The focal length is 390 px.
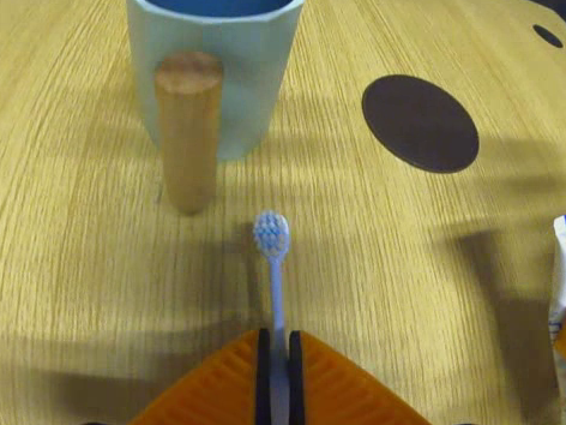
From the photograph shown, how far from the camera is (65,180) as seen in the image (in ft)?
0.615

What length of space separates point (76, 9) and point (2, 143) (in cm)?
16.7

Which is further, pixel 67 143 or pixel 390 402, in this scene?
pixel 67 143

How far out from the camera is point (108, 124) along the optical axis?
20.8cm

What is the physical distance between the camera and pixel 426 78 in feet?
0.921

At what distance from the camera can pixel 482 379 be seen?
0.175m

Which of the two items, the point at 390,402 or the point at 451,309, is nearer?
the point at 390,402

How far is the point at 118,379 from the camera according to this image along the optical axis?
0.483ft

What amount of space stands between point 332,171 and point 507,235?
12.8cm

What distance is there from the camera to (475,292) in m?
0.199

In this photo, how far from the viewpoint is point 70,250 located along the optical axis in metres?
0.171

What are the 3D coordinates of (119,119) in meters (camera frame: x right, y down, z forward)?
(-0.099, -0.062, 0.210)

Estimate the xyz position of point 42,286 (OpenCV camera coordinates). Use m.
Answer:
(-0.118, 0.044, 0.160)

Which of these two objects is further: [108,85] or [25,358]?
[108,85]

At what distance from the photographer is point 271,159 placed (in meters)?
0.215

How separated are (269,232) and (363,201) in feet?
0.217

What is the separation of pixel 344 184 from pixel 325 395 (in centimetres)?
14.2
